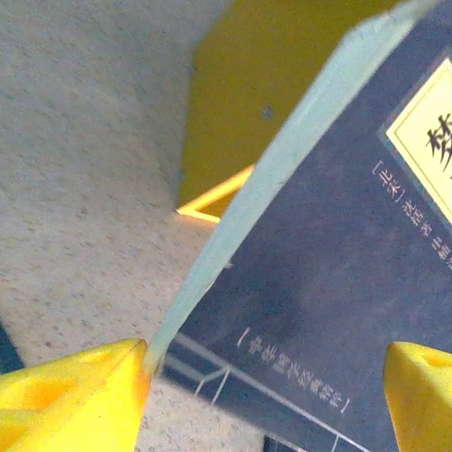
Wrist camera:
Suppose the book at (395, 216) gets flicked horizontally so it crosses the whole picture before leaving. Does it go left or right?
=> Left
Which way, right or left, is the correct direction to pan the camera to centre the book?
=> Right
